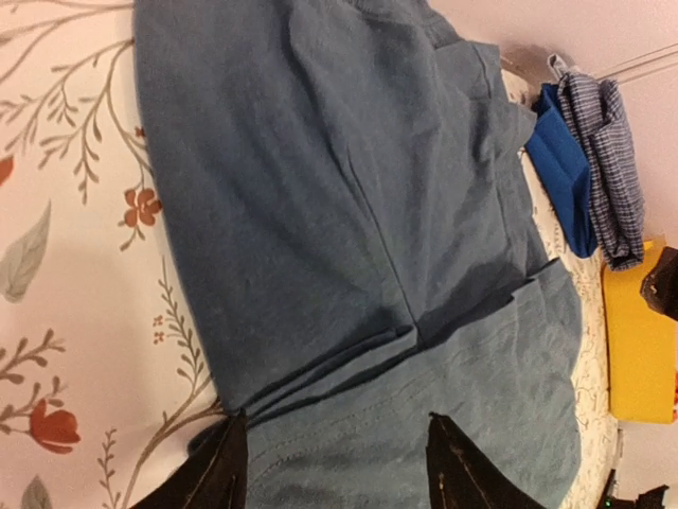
> Distance from camera: which is greater, pixel (373, 218) or pixel (194, 445)?
pixel (373, 218)
> closer one? pixel (460, 468) / pixel (107, 119)
pixel (460, 468)
> Pixel (251, 245) closer than 300 millimetres to the lens? (yes/no)
Yes.
> Please identify which of pixel (338, 257) and pixel (434, 302) is nearest the camera.
pixel (338, 257)
> What's the 3D distance pixel (338, 257) to pixel (251, 245) in millimetres? Just the number.
33
> Please determine how far apart pixel (107, 119) and pixel (194, 445) are. Measure in millimetres. Just the number.
111
